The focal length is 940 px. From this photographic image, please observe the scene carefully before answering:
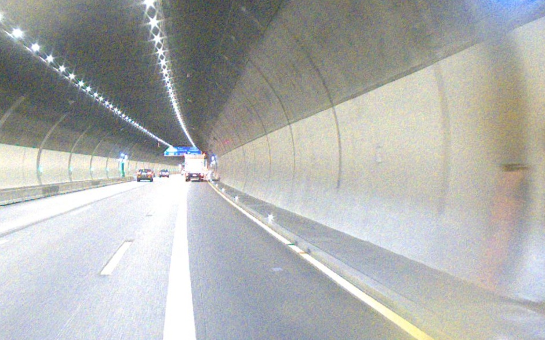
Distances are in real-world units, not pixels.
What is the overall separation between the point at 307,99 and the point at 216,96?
29810 mm

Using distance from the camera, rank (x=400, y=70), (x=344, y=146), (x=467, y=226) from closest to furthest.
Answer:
(x=467, y=226) < (x=400, y=70) < (x=344, y=146)

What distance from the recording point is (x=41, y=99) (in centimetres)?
6514

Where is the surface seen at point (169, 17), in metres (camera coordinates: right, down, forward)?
(-4.16, -5.85, 37.34)

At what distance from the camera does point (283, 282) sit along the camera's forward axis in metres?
12.9

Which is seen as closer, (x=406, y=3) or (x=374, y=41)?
(x=406, y=3)

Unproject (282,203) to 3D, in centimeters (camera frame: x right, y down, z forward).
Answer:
(36, 122, 3613)

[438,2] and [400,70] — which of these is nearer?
[438,2]

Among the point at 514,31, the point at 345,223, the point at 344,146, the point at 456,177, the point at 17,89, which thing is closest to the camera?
the point at 514,31

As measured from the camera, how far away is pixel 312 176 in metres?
29.3

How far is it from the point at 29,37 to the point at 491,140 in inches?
1414

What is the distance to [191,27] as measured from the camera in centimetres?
3764

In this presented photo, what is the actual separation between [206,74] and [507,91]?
131 ft

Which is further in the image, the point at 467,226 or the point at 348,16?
the point at 348,16

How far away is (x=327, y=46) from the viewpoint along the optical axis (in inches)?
859

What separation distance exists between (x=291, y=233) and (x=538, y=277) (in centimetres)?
1147

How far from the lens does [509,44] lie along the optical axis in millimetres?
11232

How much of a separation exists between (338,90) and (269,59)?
7.92 m

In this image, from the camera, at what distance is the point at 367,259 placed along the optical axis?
1535cm

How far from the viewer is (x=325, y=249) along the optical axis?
57.0ft

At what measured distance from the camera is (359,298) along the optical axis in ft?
37.9

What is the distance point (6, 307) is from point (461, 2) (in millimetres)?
6898

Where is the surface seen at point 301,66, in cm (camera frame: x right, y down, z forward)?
(78, -276, 2619)
